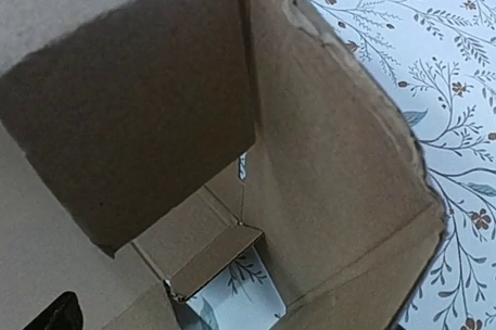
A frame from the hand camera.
(1) Could you tell me the side and height adjustment to line the gripper up with the box located at x=138, y=56? No need to be exact. Answer in a sentence.
Solution: In the wrist camera view, aligning the jaws with the box located at x=138, y=56 takes a move of 2 centimeters to the left and 7 centimeters up.
